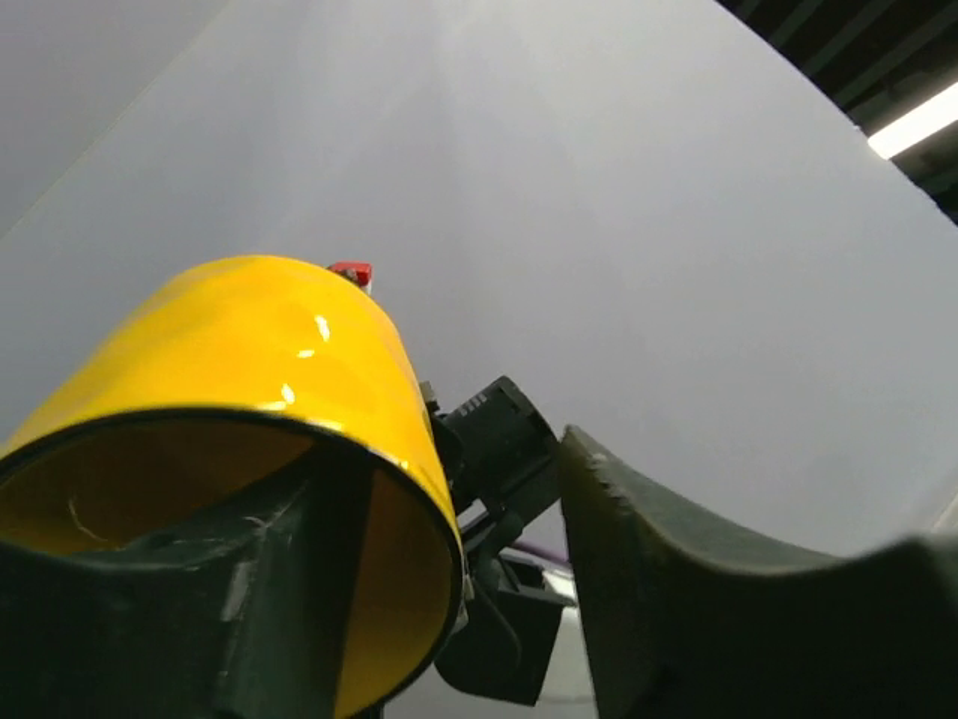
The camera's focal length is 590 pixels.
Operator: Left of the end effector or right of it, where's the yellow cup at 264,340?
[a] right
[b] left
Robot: b
